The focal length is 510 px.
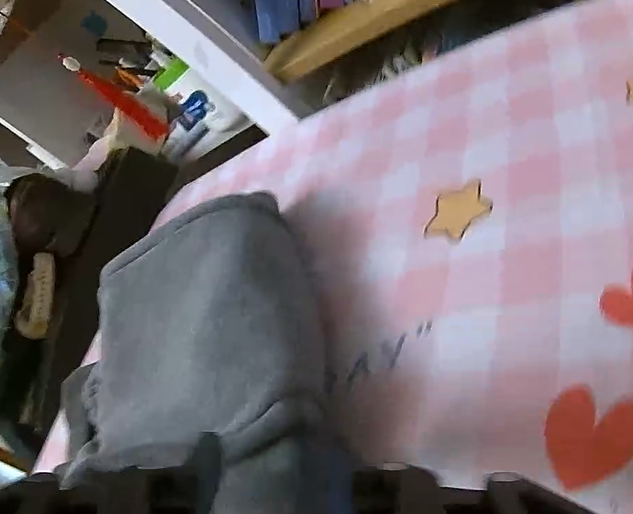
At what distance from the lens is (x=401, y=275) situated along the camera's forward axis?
0.24m

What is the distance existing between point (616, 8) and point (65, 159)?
72.4cm

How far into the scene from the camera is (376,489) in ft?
0.30

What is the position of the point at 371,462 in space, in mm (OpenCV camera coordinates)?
(22, 77, 183)

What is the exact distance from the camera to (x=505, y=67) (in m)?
0.28

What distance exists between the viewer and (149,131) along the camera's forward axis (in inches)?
20.98

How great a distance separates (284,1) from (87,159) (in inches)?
14.78

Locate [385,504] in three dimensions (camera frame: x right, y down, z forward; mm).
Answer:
(14, 45, 87)

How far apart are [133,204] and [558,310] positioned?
1.642 feet

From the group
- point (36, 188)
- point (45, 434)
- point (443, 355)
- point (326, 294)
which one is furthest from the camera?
point (36, 188)

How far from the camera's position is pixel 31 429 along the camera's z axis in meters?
0.47

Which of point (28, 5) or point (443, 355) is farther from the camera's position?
point (28, 5)

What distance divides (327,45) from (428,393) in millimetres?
304

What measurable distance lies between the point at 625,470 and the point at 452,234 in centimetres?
13.4

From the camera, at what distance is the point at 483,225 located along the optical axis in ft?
0.72

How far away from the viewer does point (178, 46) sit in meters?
0.40

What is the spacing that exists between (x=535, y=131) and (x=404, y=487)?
0.20m

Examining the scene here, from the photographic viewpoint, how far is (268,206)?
29.1 centimetres

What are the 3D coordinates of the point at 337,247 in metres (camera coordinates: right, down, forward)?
(0.011, -0.005, 0.286)

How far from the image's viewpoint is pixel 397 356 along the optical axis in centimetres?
20.8

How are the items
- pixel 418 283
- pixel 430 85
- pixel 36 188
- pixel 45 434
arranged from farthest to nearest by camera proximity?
pixel 36 188 → pixel 45 434 → pixel 430 85 → pixel 418 283

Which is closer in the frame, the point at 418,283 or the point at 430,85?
the point at 418,283

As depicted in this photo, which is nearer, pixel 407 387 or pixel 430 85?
pixel 407 387
